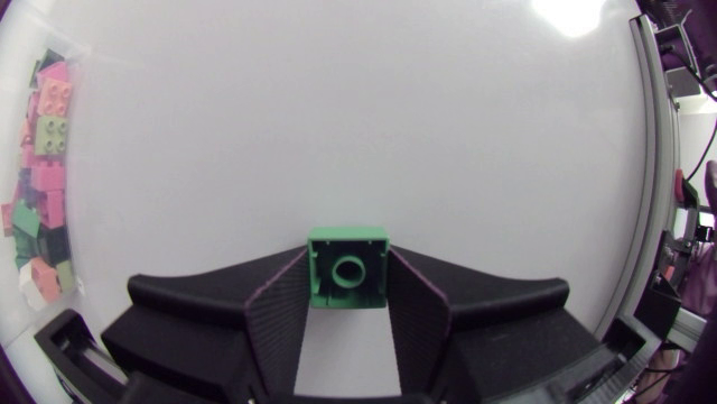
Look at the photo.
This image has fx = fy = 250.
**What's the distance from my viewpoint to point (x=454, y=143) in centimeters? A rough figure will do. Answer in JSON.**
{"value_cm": 12}

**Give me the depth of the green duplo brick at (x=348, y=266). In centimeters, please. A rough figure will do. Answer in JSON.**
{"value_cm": 10}

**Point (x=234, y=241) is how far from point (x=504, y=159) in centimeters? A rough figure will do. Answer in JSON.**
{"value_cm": 15}

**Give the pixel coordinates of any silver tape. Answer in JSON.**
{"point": null}

